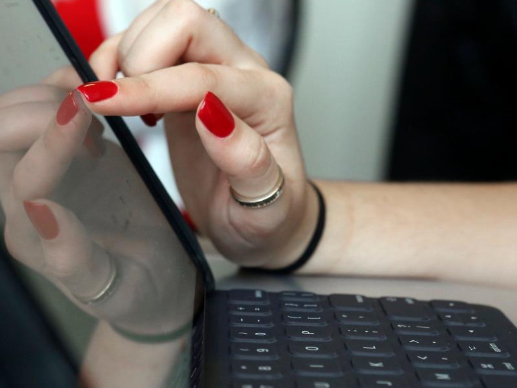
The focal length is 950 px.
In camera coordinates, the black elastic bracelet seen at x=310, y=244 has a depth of 39 centimeters.
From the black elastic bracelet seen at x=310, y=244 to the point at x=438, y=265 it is 5 centimeters.
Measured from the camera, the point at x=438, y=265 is 39 centimeters away.
